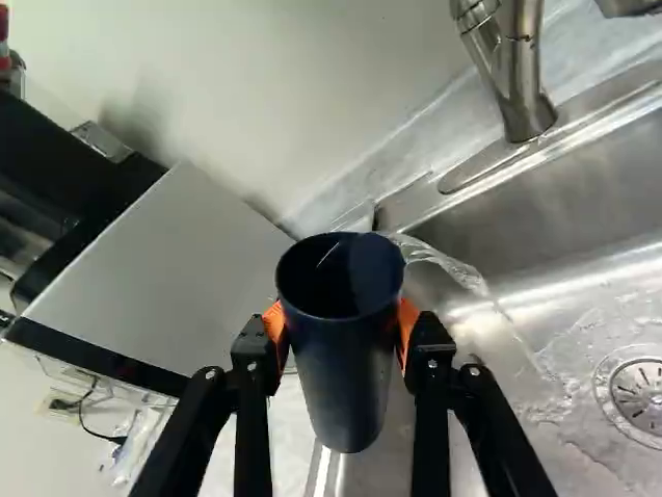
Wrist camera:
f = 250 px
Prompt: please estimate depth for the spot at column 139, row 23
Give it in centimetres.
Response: It's 40.6 centimetres away.

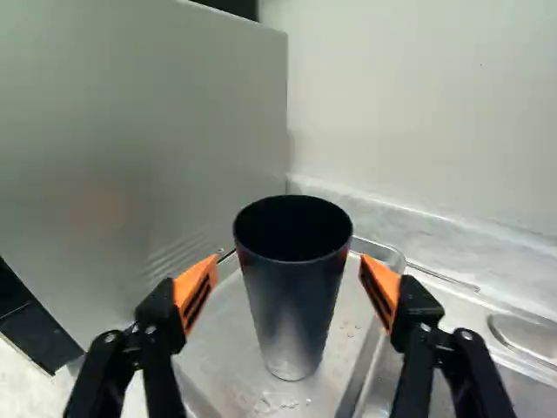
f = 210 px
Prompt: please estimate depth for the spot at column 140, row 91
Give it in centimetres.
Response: It's 16.9 centimetres away.

